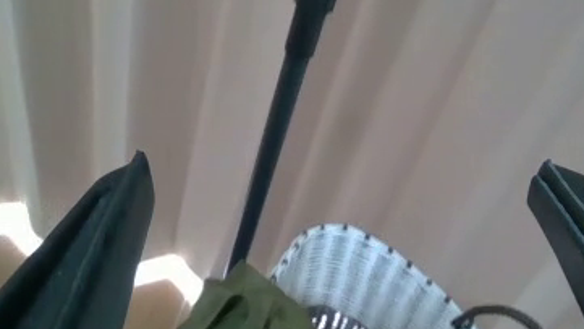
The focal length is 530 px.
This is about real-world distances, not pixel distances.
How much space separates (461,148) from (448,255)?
212mm

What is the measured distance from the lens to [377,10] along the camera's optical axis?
0.755m

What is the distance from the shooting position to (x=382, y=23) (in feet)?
2.516

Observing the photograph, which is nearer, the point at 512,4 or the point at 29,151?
the point at 512,4

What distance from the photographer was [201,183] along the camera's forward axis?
39.11 inches

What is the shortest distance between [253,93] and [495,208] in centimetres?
46.6

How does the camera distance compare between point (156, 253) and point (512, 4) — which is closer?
point (512, 4)

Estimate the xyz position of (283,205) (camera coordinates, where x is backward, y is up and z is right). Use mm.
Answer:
(-1005, -78, -14)

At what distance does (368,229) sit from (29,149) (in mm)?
635

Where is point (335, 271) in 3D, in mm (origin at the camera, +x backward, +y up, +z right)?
(-740, -152, 63)

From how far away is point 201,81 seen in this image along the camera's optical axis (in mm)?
861

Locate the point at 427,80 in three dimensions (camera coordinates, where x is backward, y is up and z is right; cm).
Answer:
(-81.7, 12.8, 21.0)

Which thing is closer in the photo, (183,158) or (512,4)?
(512,4)

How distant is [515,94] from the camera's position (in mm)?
808

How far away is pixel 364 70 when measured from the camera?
81.5cm

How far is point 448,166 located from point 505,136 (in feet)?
0.342

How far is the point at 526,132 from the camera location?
2.731 ft

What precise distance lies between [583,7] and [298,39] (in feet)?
1.606

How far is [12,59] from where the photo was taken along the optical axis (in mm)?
857

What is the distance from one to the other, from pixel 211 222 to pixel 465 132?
513 millimetres

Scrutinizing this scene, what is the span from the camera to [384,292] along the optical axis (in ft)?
2.351
